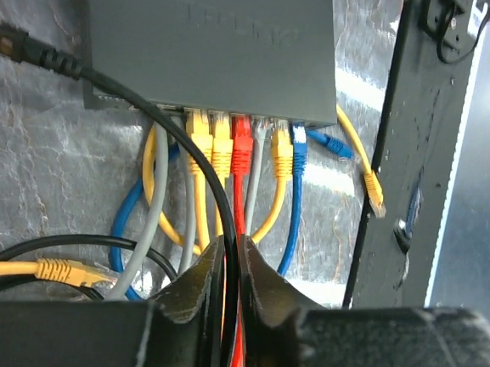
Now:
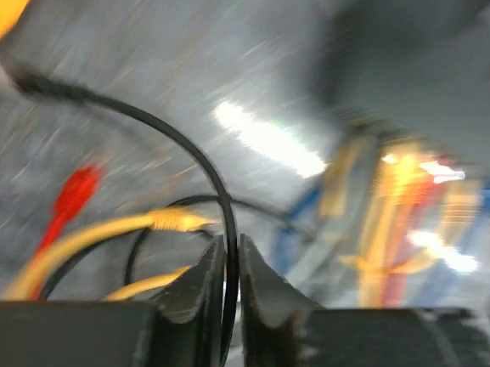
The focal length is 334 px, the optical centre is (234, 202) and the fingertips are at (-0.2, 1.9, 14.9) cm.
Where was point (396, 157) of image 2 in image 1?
[207, 128]
